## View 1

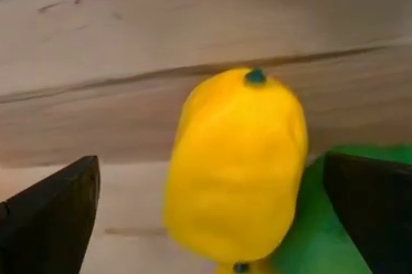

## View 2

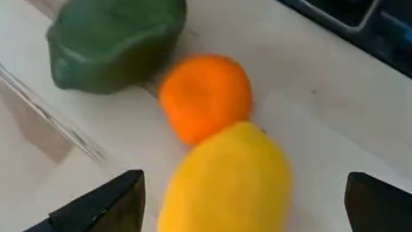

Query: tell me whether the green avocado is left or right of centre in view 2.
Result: Left
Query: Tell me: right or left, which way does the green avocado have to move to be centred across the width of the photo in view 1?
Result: Left
